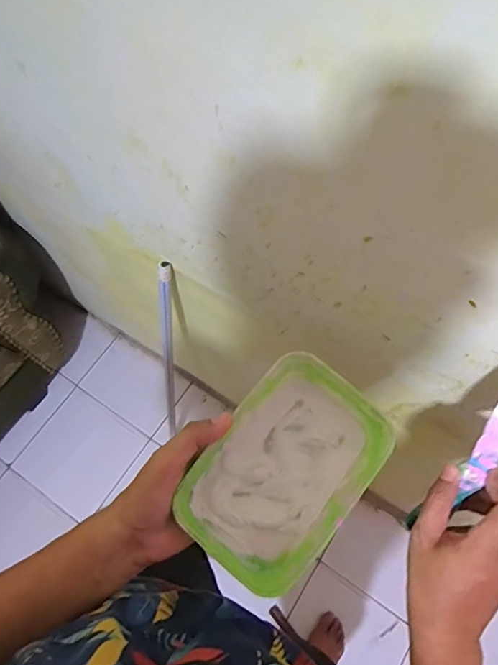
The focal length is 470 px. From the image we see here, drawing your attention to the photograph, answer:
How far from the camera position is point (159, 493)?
364 millimetres

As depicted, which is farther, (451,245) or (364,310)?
(364,310)

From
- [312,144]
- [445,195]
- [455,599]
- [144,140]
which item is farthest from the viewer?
[144,140]

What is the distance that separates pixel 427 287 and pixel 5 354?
3.385 feet

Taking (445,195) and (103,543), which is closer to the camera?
(445,195)

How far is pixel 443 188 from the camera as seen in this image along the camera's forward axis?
0.942ft

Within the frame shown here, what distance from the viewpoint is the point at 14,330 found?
1140 mm

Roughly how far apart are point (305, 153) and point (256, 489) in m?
0.281

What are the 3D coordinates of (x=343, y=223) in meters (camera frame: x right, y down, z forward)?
(0.077, -0.088, 0.377)

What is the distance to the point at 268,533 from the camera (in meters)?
0.407

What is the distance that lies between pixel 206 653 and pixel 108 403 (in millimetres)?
1205

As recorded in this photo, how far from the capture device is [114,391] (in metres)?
1.483

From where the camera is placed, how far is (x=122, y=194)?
58.2 cm

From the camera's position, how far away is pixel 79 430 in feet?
4.815

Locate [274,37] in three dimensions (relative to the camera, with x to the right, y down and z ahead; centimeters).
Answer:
(1.5, -17.6, 27.7)

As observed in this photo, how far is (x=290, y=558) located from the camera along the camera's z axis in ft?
1.269

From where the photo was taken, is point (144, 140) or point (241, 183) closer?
point (241, 183)

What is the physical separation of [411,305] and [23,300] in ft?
3.191

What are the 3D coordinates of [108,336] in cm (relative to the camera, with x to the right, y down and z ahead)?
(-44.8, 1.3, 150.8)

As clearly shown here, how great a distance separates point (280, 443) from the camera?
421mm

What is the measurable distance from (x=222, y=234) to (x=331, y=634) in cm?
110.2

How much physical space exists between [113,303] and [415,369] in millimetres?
833

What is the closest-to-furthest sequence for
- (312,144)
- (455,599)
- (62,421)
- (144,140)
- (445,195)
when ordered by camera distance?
(445,195), (312,144), (455,599), (144,140), (62,421)
